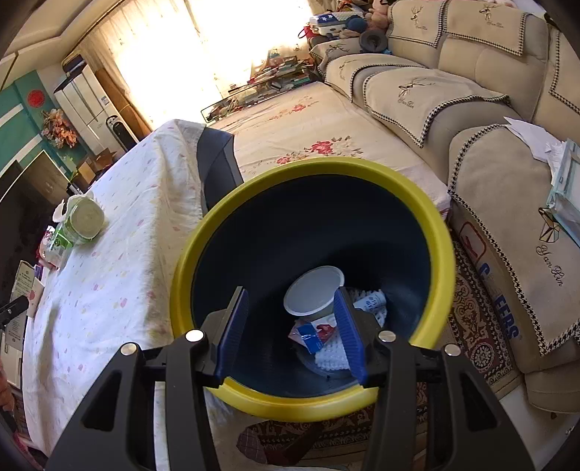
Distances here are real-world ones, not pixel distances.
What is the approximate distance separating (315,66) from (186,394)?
8.357 feet

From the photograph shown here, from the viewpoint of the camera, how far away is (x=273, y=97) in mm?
1962

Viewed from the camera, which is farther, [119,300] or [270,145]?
[270,145]

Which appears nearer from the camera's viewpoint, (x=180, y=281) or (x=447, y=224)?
(x=180, y=281)

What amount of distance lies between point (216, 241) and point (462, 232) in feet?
2.722

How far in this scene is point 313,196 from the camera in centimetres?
24.6

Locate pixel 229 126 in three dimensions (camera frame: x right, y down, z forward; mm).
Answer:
(-538, -973, 1826)

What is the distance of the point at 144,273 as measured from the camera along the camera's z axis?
14.8cm

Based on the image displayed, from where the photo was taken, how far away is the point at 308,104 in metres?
1.552

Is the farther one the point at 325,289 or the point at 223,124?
the point at 223,124

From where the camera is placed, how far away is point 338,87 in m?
1.400

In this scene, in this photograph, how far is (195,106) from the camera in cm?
224.5

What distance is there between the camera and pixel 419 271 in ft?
0.534

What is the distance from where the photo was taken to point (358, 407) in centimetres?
8.9

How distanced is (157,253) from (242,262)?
10.8 cm

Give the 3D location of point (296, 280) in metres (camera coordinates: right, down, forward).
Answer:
(0.010, 0.063, 0.315)

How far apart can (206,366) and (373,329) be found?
0.065m
